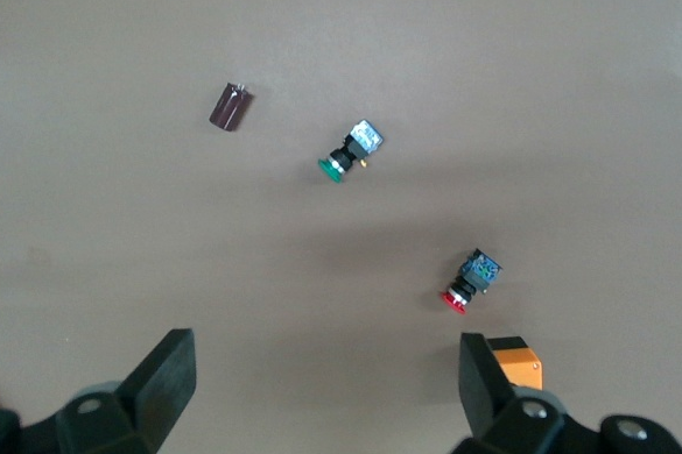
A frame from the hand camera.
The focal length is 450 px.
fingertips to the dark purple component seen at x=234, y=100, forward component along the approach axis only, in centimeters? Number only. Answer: 37.5
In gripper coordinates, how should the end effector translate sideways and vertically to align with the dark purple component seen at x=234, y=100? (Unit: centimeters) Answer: left: 13.2, up: 10.7
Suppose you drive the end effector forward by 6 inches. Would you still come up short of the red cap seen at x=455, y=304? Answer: Yes
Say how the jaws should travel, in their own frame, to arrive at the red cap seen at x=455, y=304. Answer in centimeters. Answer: right: 13.2, down: 14.4, forward: 38.3
